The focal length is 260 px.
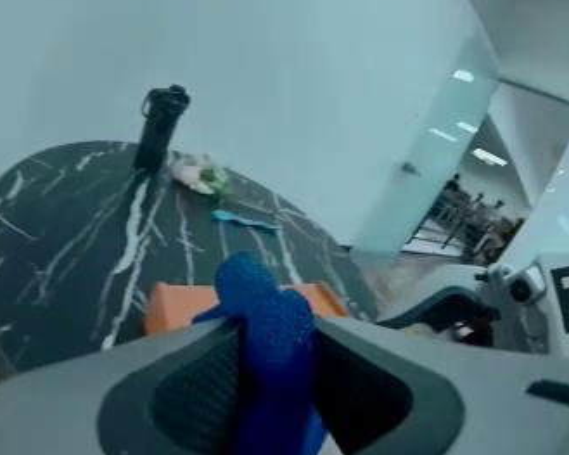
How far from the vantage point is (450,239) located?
436.5 centimetres

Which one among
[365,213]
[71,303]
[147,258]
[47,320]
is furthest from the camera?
[365,213]

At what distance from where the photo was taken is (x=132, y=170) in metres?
0.544

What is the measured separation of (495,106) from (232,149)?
111.51 inches

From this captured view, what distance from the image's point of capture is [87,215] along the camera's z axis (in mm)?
362

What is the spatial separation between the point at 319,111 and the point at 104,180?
50.70 inches

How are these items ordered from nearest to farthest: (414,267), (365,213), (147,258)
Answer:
(147,258), (365,213), (414,267)

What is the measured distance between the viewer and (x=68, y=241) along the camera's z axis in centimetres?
30.5

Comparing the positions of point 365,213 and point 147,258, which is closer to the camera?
point 147,258

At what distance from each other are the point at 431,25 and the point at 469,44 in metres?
0.552

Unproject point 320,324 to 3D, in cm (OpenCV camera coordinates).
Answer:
(1.5, 3.9, 10.4)

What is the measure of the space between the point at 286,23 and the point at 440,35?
1263 mm

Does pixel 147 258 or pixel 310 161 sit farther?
pixel 310 161

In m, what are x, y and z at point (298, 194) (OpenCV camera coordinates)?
(0.096, -0.223, 1.773)

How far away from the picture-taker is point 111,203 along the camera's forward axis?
0.417m

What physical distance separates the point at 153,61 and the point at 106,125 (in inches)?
14.75

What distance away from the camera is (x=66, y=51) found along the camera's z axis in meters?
0.731

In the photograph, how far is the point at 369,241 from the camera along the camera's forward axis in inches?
97.95

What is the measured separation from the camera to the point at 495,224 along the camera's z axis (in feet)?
12.703

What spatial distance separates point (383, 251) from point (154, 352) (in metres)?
2.853

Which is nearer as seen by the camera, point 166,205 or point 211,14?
point 166,205

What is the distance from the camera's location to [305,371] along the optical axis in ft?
0.323

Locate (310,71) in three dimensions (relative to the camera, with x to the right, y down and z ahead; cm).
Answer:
(15.2, -84.7, 126.2)
